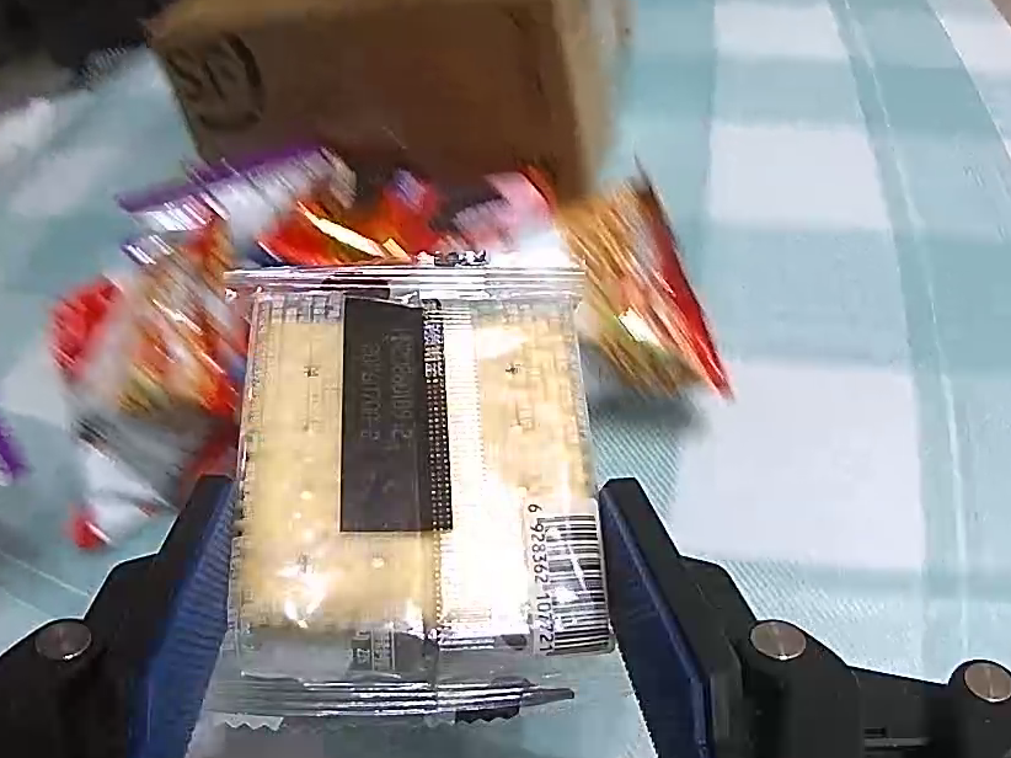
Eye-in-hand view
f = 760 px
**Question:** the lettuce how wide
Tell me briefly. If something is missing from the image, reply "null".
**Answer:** null

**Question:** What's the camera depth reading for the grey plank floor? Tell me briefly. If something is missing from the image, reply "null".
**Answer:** null

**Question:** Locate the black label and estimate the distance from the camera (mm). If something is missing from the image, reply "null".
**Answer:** 412,443, 121 mm

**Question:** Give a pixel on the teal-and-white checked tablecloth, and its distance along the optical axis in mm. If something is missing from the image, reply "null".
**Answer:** 937,319, 216 mm

